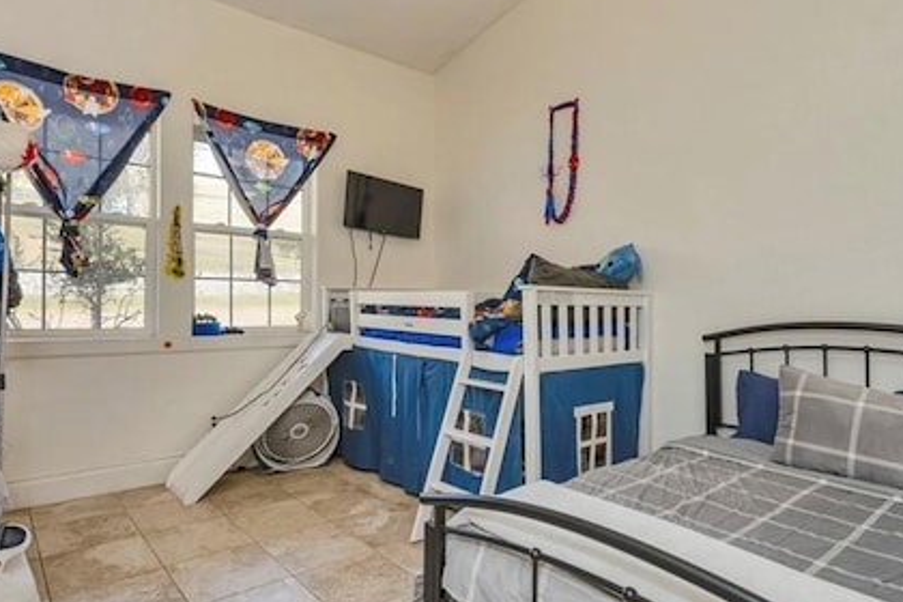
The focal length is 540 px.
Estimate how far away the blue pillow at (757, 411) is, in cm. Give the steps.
Edge pixels: (756, 371), (756, 441)
Physical size ≈ 29.8 cm
Size in pixels = 441 − 371 = 70 px
Distance from the camera = focal length × physical size ÷ size in pixels = 540 × 29.8 ÷ 70 = 229.9 cm
